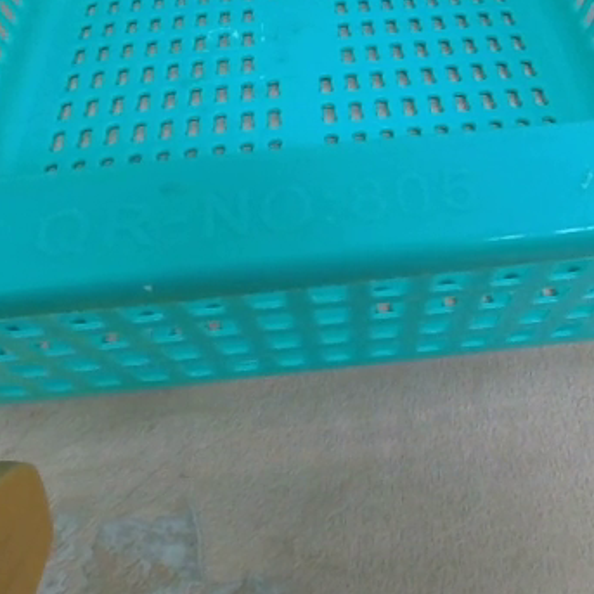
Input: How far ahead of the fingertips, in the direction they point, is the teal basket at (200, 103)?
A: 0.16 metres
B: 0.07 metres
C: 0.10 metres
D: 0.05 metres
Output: A
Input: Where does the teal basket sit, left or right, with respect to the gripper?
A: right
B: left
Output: B
